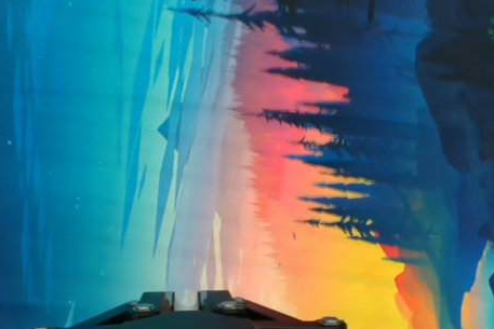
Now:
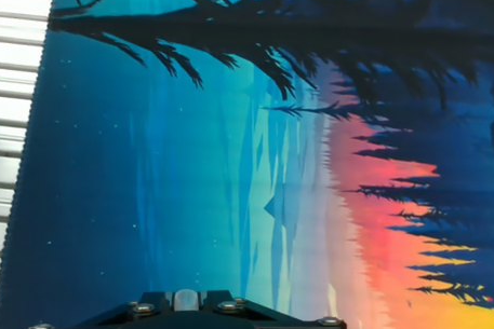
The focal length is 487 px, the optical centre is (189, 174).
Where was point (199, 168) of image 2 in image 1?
[87, 79]
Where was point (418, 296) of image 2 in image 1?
[305, 228]
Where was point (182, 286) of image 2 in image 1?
[61, 212]
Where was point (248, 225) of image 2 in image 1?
[137, 147]
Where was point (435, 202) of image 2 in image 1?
[339, 130]
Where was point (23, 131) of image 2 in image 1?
out of view
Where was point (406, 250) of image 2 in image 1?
[301, 181]
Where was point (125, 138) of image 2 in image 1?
[2, 37]
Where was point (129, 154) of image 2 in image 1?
[5, 57]
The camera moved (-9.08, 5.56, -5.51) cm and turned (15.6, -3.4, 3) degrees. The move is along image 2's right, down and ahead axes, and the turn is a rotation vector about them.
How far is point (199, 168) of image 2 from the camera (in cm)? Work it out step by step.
Same point in image 1: (87, 79)
Lens distortion: small
With the camera's turn undone = (87, 79) rotated by (-15.6, 3.4, -3) degrees = (117, 218)
Disparity in x = 117 - 199 = -82 px
Pixels from centre = 117 - 189 = -72 px
Depth = (focal length * move right - pixels from centre * move ahead) / disparity = (487 * (-9.08) - (-72) * (-5.51)) / (-82) = (-4421.96 - 396.72) / (-82) = -4818.68 / (-82) = 58.8 cm
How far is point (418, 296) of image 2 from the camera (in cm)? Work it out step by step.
Same point in image 1: (305, 228)
Lens distortion: small
With the camera's turn undone = (305, 228) rotated by (-15.6, 3.4, -3) degrees = (352, 364)
Disparity in y = 364 - 296 = 68 px
Pixels from centre = 364 - 174 = 190 px
Depth = (focal length * move down - pixels from centre * move ahead) / disparity = (487 * 5.56 - 190 * (-5.51)) / 68 = (2707.72 - (-1046.9)) / 68 = 3754.62 / 68 = 55.2 cm
